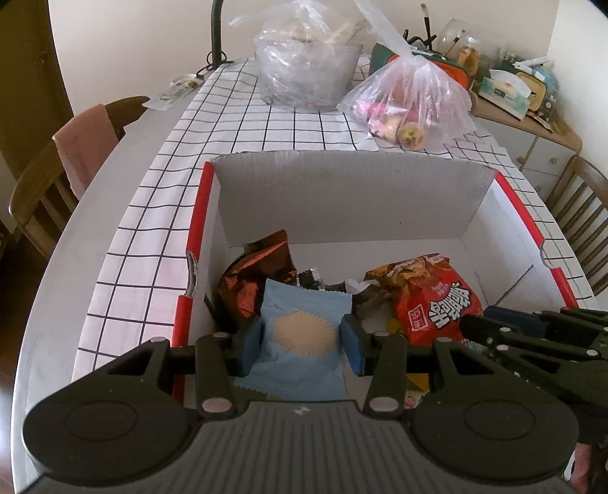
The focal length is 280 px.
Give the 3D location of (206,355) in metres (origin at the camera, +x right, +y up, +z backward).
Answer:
(-0.030, -0.033, -0.084)

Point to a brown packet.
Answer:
[258,281]

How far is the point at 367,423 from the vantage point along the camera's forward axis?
0.173ft

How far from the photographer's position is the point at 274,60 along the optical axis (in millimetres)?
426

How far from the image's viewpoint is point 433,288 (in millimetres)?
221

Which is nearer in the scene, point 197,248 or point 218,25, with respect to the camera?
point 197,248

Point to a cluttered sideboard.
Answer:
(532, 113)

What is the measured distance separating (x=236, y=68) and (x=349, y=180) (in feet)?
1.847

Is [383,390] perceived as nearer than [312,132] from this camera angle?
Yes

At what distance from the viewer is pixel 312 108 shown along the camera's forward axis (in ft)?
1.601

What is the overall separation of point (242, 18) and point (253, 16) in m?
0.029

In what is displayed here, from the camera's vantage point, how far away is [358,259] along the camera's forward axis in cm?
28.2

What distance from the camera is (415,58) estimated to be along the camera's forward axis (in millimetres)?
338

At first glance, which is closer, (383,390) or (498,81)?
(383,390)

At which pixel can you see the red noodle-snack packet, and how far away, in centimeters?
[433,296], 21.2 centimeters

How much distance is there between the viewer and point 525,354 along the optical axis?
98 millimetres

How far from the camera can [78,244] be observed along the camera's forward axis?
0.917ft

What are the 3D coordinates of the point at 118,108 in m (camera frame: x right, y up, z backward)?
(-0.431, 0.342, -0.507)

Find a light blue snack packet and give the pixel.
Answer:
(304, 304)

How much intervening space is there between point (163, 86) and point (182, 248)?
760 mm

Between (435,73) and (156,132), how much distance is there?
0.487 metres
